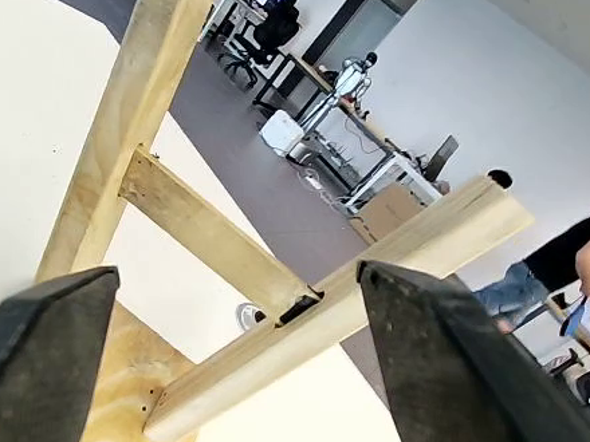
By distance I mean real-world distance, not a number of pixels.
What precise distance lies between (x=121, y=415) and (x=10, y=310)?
0.17 metres

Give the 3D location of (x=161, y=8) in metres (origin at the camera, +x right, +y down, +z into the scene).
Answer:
(-0.047, -0.074, 0.141)

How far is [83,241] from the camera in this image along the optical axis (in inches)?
6.83

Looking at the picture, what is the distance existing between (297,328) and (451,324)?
0.361 ft

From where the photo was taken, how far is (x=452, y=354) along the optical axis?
0.218 feet

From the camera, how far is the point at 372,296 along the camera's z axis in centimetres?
9.7

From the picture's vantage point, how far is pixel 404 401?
0.08 metres

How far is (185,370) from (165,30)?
20.0 cm

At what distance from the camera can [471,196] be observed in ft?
0.51

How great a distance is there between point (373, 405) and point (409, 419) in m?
0.34

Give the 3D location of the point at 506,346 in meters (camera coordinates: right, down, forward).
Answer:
(0.032, 0.019, 0.066)

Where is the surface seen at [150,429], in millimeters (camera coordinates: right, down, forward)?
(-77, 112, 208)

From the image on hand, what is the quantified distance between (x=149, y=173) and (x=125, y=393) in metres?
0.13

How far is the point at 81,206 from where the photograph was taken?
167 mm

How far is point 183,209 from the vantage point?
0.17 m

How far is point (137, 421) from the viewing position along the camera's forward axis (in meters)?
0.21

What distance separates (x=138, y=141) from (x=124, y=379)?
0.14 metres

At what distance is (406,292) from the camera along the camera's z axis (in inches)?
3.15
